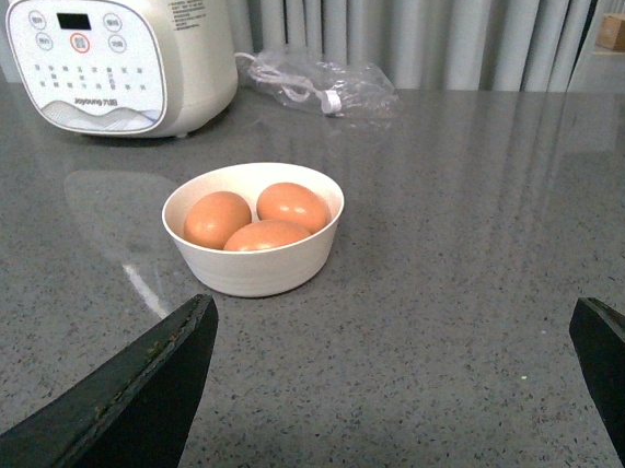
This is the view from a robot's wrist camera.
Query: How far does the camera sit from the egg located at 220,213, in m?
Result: 0.290 m
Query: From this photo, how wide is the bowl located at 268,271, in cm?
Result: 10.4 cm
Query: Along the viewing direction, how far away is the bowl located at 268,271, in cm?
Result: 25.8 cm
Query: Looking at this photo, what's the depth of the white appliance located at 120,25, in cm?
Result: 40.7 cm
